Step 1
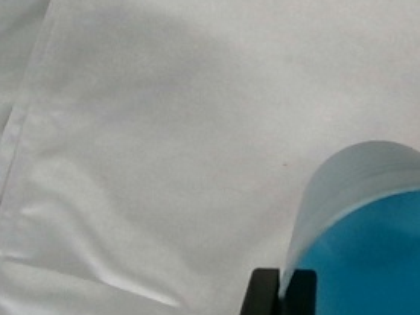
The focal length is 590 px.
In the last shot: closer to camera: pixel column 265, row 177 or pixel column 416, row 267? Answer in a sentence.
The closer one is pixel column 416, row 267.
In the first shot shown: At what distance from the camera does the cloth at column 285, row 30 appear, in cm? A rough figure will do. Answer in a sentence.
I'd estimate 36 centimetres.
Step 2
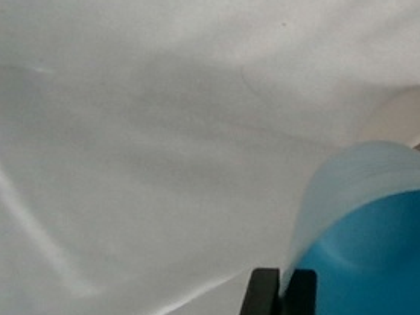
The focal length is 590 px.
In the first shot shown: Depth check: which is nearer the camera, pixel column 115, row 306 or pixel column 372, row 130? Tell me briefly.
Should be pixel column 372, row 130.
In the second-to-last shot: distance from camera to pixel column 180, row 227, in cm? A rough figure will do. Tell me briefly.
Depth: 41 centimetres.
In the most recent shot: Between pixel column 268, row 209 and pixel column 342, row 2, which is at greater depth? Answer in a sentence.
Pixel column 268, row 209 sits farther back.
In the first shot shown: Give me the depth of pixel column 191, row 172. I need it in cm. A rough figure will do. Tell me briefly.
Depth: 39 centimetres.
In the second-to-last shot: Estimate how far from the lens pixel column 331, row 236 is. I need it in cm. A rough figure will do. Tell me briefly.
About 23 centimetres.
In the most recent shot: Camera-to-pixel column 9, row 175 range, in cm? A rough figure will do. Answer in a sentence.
The camera is 38 centimetres from pixel column 9, row 175.
